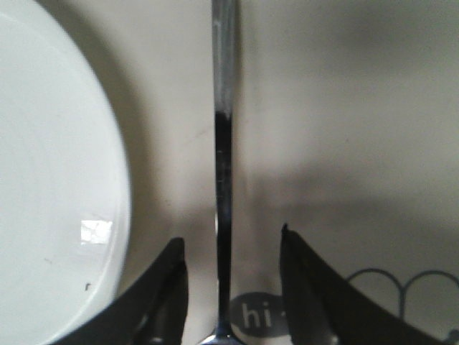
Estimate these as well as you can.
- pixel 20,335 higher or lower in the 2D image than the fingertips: Lower.
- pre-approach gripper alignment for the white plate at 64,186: 2.8 inches left; 0.4 inches up.
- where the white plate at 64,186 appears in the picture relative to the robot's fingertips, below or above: Above.
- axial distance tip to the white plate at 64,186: 1.5 inches.
